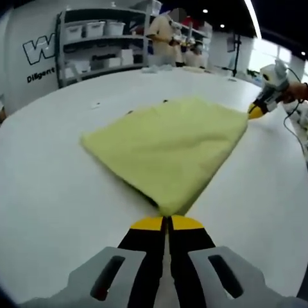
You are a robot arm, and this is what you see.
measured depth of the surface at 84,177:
165 mm
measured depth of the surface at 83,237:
107 mm
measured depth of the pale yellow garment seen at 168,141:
204 mm
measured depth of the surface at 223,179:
164 mm
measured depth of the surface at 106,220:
125 mm
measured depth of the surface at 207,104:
349 mm
